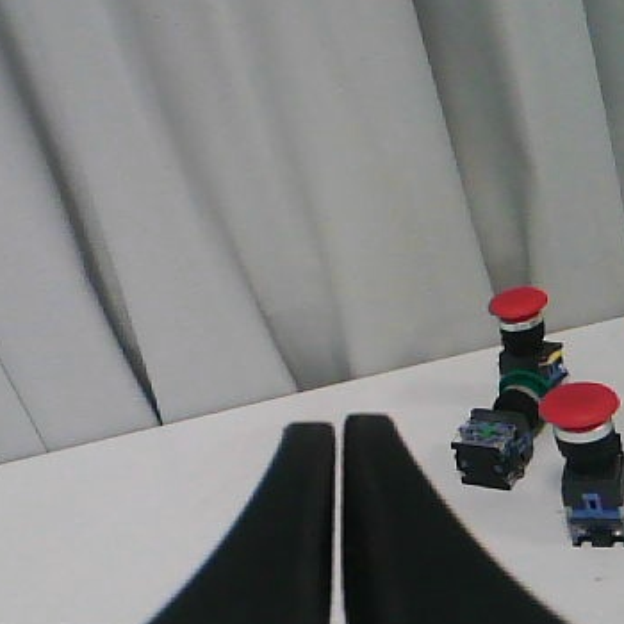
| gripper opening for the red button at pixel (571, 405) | 3.8 cm |
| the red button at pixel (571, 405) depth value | 43.5 cm |
